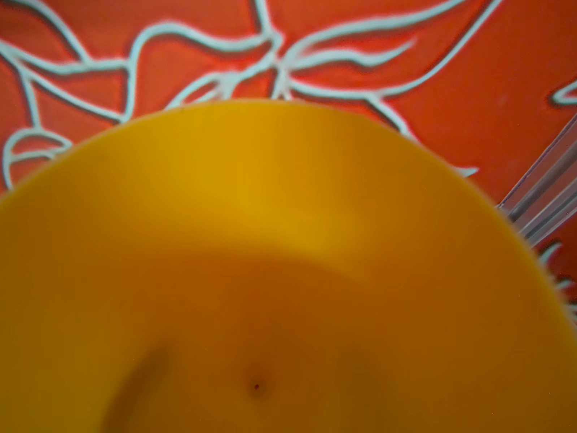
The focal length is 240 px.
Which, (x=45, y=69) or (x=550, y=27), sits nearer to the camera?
(x=45, y=69)

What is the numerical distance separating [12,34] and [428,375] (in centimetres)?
23.9

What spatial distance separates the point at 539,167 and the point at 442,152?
97mm

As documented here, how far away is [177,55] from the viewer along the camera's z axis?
146mm

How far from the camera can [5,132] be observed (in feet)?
0.526

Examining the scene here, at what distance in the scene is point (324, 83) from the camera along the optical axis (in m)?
0.173

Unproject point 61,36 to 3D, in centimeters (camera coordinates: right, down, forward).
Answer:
(-13.5, -10.0, 13.0)

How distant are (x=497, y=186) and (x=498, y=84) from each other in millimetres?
106

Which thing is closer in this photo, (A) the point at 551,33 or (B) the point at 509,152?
(A) the point at 551,33

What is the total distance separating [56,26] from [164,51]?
60 millimetres

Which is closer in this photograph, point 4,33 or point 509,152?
point 4,33

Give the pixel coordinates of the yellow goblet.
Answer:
[262, 225]

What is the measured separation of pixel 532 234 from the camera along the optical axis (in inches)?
10.49

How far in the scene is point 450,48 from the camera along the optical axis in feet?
0.557

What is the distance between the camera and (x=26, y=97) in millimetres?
148

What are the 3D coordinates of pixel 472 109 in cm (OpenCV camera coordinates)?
(14.1, -7.8, 20.2)

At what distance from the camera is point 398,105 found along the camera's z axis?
191mm

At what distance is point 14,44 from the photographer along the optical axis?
12.9cm
